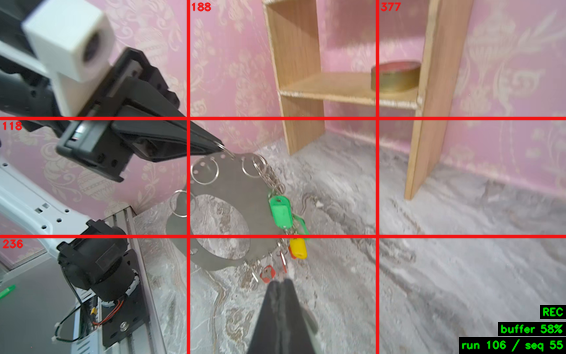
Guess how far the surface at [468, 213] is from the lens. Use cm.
~46.3 centimetres
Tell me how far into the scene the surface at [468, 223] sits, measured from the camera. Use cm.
~44.4 centimetres
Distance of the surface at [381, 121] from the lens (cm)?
~71.2 centimetres
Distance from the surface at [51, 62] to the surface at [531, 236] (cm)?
~64.5 centimetres
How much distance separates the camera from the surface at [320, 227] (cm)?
~50.0 centimetres
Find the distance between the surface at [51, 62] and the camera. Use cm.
~10.8 centimetres
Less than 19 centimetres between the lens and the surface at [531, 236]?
no
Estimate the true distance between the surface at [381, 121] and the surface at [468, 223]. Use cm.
~37.1 centimetres
